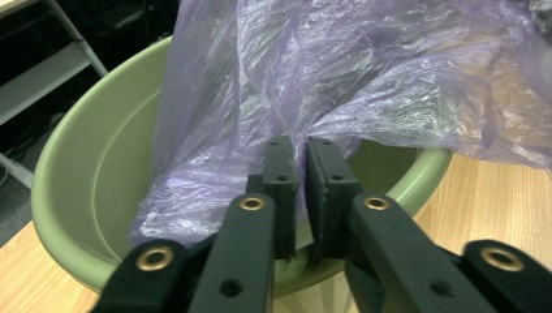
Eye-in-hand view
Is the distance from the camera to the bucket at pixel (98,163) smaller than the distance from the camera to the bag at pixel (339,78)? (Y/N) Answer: N.
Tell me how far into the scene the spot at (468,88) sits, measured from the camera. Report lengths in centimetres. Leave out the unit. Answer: 11.6
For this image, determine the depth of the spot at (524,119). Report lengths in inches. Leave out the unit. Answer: 4.3
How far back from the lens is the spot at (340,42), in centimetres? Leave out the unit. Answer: 14.6
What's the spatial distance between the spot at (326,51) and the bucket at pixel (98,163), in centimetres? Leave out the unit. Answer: 15.6
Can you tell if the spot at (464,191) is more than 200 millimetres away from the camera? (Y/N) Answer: Y.
